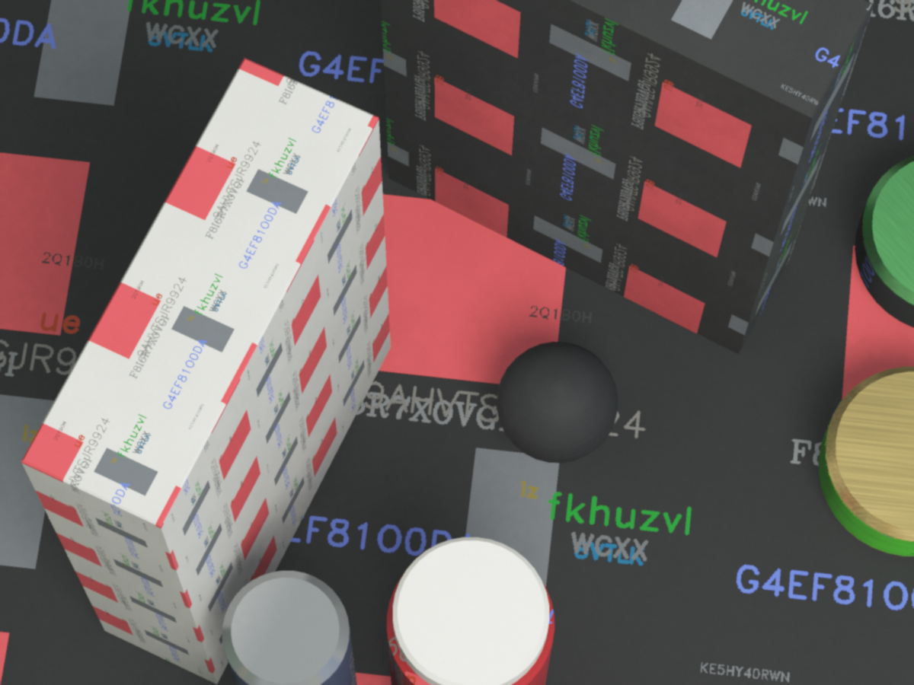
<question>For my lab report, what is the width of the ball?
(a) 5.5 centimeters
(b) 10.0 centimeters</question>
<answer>a</answer>
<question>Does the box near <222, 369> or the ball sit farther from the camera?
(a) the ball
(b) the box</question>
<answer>a</answer>
